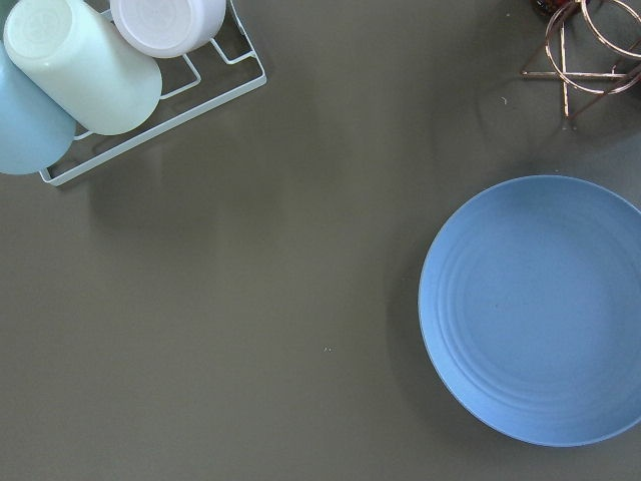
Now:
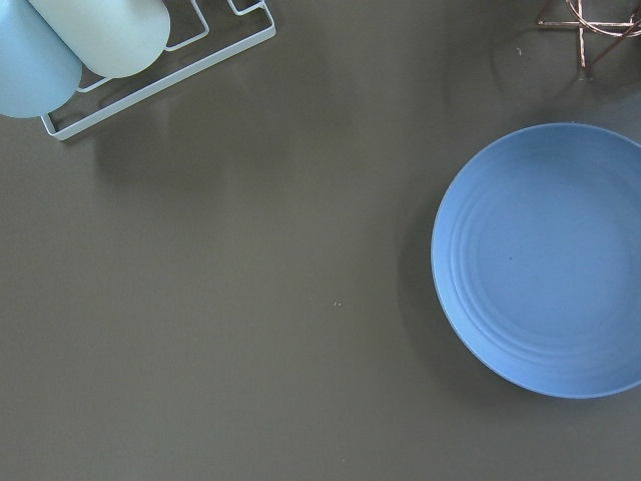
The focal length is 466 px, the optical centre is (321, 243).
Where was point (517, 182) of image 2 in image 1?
[502, 230]
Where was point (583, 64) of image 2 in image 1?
[566, 114]
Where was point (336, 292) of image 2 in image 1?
[325, 338]
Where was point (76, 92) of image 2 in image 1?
[72, 141]
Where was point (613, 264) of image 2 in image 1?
[596, 311]
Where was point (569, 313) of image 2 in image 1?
[553, 359]
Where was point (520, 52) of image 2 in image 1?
[505, 101]
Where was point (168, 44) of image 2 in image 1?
[162, 94]
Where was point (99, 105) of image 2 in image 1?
[93, 151]
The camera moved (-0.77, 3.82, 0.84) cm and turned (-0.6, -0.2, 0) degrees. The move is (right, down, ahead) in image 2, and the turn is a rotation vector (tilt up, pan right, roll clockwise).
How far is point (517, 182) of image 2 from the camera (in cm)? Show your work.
In image 1: (502, 230)
Lens distortion: small
Corrected for the turn = (502, 230) rotated by (0.6, 0.2, 0) degrees = (504, 225)
Parallax in y = 225 - 182 = 43 px
Pixels from centre = 225 - 243 = -18 px
Depth = (focal length · move down - pixels from centre · move ahead) / parallax = (466 · 3.82 - (-18) · 0.84) / 43 = (1780.12 - (-15.12)) / 43 = 1795.24 / 43 = 41.7 cm
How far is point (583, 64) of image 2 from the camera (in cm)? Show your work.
In image 1: (566, 114)
Lens distortion: small
Corrected for the turn = (566, 114) rotated by (0.6, 0.2, 0) degrees = (569, 108)
Parallax in y = 108 - 64 = 44 px
Pixels from centre = 108 - 243 = -135 px
Depth = (focal length · move down - pixels from centre · move ahead) / parallax = (466 · 3.82 - (-135) · 0.84) / 44 = (1780.12 - (-113.4)) / 44 = 1893.52 / 44 = 43.0 cm
